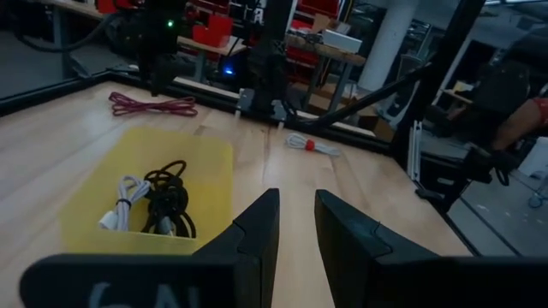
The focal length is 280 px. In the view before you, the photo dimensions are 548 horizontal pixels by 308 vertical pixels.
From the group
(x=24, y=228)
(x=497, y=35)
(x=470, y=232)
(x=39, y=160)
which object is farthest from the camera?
(x=497, y=35)

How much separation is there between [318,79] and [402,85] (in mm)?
2654

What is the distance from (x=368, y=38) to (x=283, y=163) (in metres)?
4.624

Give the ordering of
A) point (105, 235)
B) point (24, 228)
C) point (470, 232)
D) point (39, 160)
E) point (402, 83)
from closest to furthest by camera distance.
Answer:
point (105, 235), point (24, 228), point (39, 160), point (402, 83), point (470, 232)

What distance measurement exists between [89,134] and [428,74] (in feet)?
2.195

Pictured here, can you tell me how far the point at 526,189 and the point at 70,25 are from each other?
5325 mm

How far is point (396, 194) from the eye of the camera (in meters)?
0.523

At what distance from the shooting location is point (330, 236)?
8.5 cm

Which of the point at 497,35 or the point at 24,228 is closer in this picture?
the point at 24,228

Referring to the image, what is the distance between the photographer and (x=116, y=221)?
0.249 metres

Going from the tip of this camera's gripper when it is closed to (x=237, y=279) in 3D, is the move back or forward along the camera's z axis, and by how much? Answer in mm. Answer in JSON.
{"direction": "back", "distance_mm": 75}

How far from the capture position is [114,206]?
27.7cm

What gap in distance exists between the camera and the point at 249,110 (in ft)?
2.143

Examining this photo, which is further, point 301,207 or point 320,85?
point 320,85

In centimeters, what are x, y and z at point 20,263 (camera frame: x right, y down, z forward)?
(-20.4, 8.5, 21.9)

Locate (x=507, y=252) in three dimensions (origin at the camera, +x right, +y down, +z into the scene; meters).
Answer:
(1.758, 0.730, 2.086)

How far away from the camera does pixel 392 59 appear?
176.85 inches

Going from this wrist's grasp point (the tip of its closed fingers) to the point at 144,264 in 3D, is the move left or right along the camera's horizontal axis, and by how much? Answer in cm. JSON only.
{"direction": "left", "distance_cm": 2.6}

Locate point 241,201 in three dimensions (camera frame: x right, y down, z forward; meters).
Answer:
(-0.048, 0.060, 0.375)

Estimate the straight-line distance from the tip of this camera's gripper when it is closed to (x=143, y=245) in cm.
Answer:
15.0

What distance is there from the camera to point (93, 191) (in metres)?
0.240

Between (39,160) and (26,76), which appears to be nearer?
(39,160)

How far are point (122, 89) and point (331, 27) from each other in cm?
217.5

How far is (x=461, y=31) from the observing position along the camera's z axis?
570 mm

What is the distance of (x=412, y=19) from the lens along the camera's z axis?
14.324 feet

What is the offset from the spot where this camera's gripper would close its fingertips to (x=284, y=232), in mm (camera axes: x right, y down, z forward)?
(0, 75, 235)

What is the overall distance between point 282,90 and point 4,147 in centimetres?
49.3
